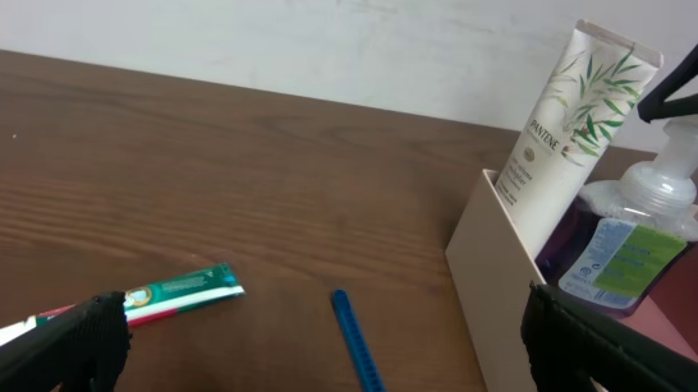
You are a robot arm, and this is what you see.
Is the bottle at (628, 227) less than 10 cm from the gripper's fingertips?
no

how much left or right till im lined up with the tube at (605, 70)
Maybe 16.4 cm right.

How far ahead along the tool axis is the green label at (651, 247) from the TCP?
Around 15.9 cm forward.

Determine the left-right offset of the green label at (651, 247) from the fingertips.
23.0 cm right or so.

